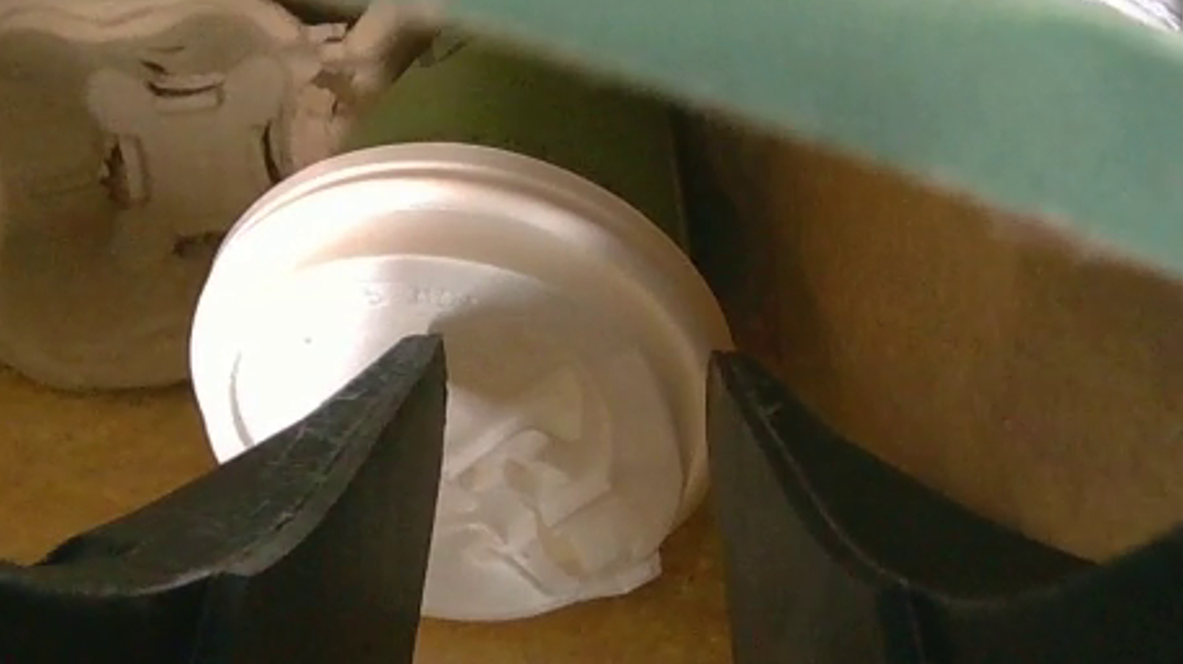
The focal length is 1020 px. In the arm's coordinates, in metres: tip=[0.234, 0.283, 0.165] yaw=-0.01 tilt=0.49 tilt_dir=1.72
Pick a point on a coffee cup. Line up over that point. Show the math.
Coffee cup: pixel (470, 281)
Going straight down, the gripper lands at: (572, 372)
Error right in the image ≈ -0.014 m
Error up in the image ≈ 0.015 m
Image right, in the arm's axes = (cos(yaw), sin(yaw)) = (cos(-0.01), sin(-0.01)) = (1.000, -0.010)
Image up, in the arm's axes = (-sin(yaw), cos(yaw)) = (0.010, 1.000)
Move = error right × image right + error up × image up = -0.014 × (1.000, -0.010) + 0.015 × (0.010, 1.000) = (-0.014, 0.015) m
Goal = tip + move = (0.234, 0.283) + (-0.014, 0.015) = (0.220, 0.298) m
Length of the move = √((-0.014)² + 0.015²) = 0.021 m
Lined up already (within 0.02 m)? 0.021 ≥ 0.02, so no
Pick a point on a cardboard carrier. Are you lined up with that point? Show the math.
Cardboard carrier: pixel (94, 167)
Going straight down, the gripper lands at: (572, 372)
Error right in the image ≈ -0.147 m
Error up in the image ≈ -0.014 m (as if seen from straight overhead; perspective puts the point's pixel above the landing spot)
Image right, in the arm's axes = (cos(yaw), sin(yaw)) = (cos(-0.01), sin(-0.01)) = (1.000, -0.010)
Image up, in the arm's axes = (-sin(yaw), cos(yaw)) = (0.010, 1.000)
Move = error right × image right + error up × image up = -0.147 × (1.000, -0.010) + (-0.014) × (0.010, 1.000) = (-0.147, -0.013) m
Goal = tip + move = (0.234, 0.283) + (-0.147, -0.013) = (0.087, 0.270) m
Length of the move = √((-0.147)² + (-0.013)²) = 0.148 m
Lined up (within 0.02 m)? 0.148 ≥ 0.02, so no
